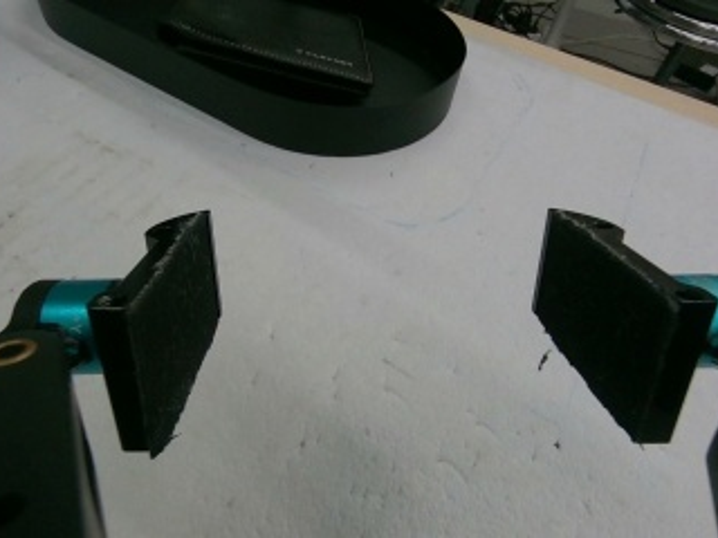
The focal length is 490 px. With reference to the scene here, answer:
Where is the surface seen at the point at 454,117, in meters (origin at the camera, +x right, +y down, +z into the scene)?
(0.055, -0.088, 0.285)

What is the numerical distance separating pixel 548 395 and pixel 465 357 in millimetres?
32

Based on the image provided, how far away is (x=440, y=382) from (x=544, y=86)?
0.233 m

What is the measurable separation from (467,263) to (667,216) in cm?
11.7

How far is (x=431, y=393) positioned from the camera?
17.4cm

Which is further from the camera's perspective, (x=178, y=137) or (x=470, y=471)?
(x=178, y=137)

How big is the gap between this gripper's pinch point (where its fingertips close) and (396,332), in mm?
78

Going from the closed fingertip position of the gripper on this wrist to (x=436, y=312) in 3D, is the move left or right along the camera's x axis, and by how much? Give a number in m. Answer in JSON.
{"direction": "right", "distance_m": 0.027}

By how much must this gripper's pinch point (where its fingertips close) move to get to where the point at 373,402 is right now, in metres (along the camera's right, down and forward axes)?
(0.001, 0.040, 0.056)

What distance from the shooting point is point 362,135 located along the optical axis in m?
0.243

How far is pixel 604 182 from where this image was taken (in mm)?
263

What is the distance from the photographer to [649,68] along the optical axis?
5.722 ft

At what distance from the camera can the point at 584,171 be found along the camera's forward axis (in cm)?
26.8

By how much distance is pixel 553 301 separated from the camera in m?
0.116

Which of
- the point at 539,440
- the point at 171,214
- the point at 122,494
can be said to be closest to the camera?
the point at 122,494

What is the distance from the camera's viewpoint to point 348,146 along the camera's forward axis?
0.807ft

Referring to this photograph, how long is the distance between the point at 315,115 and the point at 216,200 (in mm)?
62

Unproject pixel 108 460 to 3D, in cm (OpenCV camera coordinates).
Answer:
(-7.7, 5.9, 14.6)

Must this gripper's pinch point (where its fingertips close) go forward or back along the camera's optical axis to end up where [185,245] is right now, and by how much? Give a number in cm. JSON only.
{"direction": "back", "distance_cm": 1.9}

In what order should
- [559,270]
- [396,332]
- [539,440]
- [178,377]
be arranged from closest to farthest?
[178,377], [559,270], [539,440], [396,332]

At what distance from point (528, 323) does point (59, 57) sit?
297 mm

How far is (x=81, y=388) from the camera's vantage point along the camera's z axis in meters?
0.158

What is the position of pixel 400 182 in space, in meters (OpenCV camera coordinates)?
(0.020, -0.043, 0.244)

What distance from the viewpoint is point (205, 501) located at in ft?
0.467

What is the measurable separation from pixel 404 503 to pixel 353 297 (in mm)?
78

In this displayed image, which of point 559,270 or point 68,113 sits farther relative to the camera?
point 68,113

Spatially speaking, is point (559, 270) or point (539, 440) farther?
point (539, 440)
